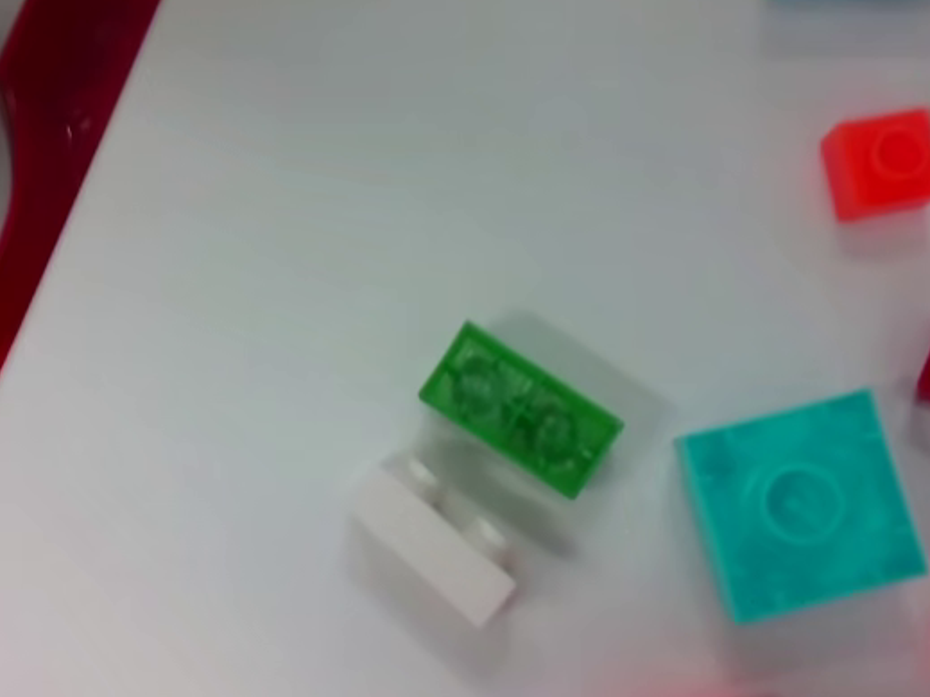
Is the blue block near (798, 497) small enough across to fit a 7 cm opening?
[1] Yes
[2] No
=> 1
